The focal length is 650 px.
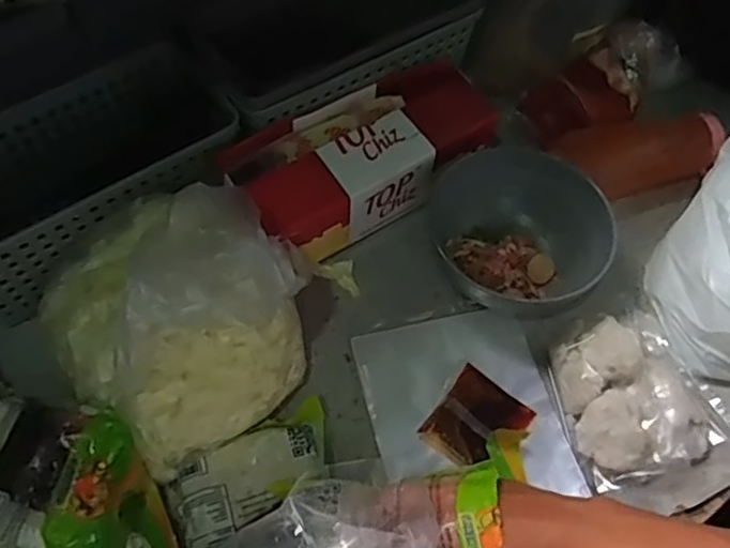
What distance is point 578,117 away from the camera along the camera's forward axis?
66.8cm

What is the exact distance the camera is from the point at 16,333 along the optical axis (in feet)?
1.974

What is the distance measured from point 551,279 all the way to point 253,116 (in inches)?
12.17

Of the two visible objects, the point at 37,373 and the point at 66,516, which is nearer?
the point at 66,516

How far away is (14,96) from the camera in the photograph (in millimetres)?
577

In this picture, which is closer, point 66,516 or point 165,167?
point 66,516

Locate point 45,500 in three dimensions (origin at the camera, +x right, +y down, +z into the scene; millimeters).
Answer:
(-225, 160, 461)

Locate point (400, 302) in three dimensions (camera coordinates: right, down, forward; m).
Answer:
(0.034, 0.027, 0.612)

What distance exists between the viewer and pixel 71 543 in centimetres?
45.3

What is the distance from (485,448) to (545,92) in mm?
375

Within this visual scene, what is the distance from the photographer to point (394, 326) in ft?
1.981

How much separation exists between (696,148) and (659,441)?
295mm

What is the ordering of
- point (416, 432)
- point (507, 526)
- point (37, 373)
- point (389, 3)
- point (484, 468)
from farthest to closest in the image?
point (389, 3), point (37, 373), point (416, 432), point (484, 468), point (507, 526)

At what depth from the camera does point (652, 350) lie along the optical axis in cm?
55.4

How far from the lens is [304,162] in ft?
1.899

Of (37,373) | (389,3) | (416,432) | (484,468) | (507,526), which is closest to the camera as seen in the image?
(507,526)

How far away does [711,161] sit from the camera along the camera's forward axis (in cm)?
64.1

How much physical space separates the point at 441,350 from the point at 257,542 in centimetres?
23.3

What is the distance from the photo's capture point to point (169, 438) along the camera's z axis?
0.485 metres

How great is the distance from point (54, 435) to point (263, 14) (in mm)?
428

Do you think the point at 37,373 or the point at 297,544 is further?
the point at 37,373

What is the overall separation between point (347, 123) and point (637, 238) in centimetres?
32.4

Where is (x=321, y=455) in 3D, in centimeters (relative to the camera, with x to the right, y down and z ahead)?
(-3.5, 14.6, 52.5)
